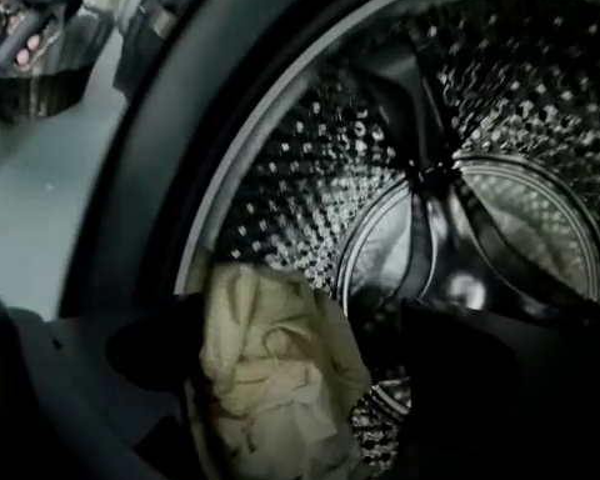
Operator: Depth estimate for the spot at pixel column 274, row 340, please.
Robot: Estimated at 17cm.
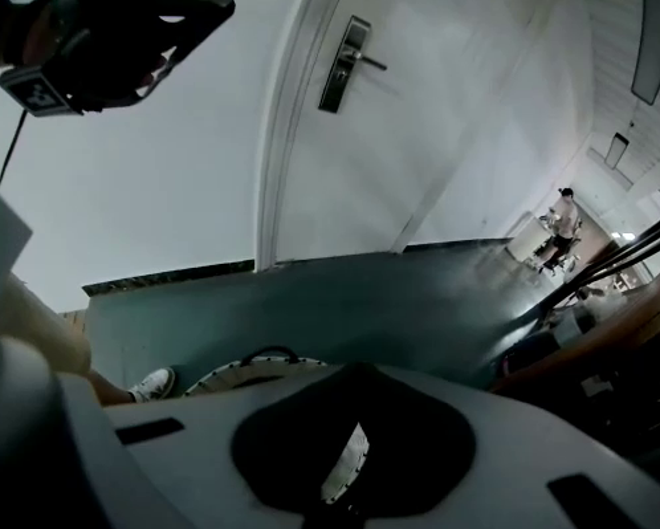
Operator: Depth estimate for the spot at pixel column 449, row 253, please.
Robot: Estimated at 188cm.
